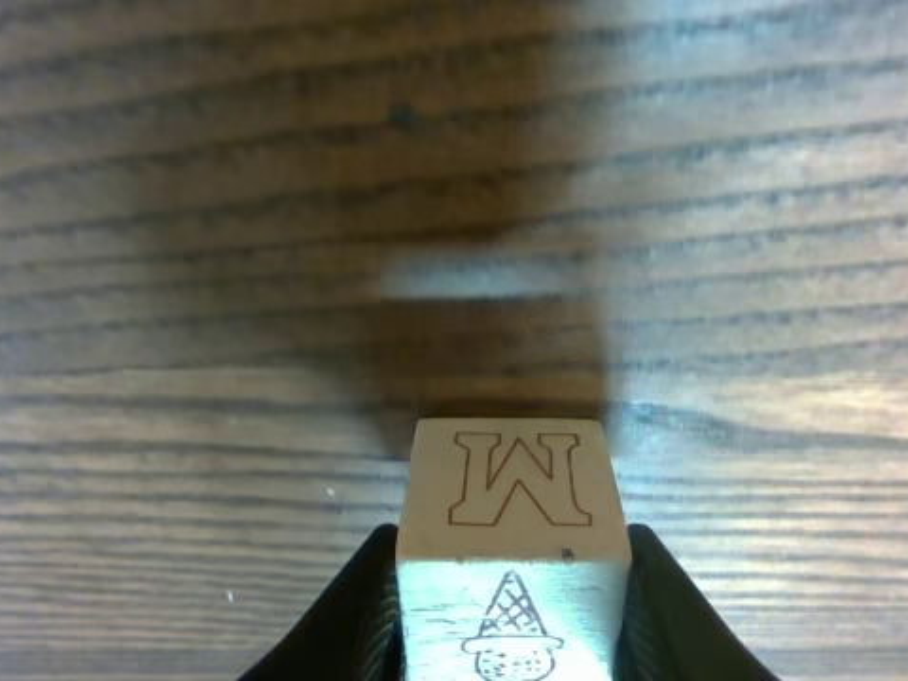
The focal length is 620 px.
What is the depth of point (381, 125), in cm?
7.9
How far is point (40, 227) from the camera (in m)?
0.085
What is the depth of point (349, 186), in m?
0.083
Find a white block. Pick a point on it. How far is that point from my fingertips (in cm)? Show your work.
Where the fingertips would meet: pixel (496, 559), depth ≈ 9.5 cm
White block: pixel (511, 547), depth ≈ 7.9 cm
Forward = object depth - fingertip depth = 7.9 - 9.5 = -1.6 cm
Right of the fingertips ≈ 0.2 cm
Down from the fingertips ≈ -0.7 cm
Distance = √(forward² + right² + down²) = √((-1.6)² + 0.2² + (-0.7)²) = 1.8 cm
